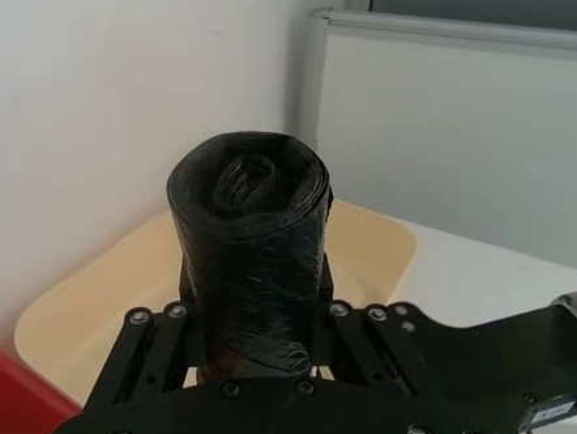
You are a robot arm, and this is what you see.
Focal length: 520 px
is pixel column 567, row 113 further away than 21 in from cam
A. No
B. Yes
B
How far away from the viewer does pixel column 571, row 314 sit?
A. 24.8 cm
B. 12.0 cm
A
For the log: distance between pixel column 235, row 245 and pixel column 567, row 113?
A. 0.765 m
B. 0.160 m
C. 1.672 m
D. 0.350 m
A
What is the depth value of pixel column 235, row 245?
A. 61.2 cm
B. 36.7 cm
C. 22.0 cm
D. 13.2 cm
D
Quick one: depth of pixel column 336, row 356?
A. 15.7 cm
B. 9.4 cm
A
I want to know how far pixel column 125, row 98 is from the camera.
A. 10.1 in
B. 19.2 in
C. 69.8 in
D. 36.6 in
B
